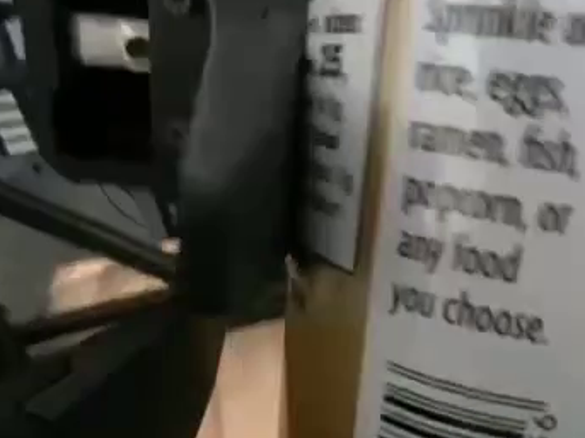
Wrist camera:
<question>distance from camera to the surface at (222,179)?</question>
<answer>7.4 centimetres</answer>
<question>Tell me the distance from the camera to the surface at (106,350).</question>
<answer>7.9 centimetres</answer>
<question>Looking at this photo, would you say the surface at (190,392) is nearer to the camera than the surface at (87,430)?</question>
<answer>No</answer>
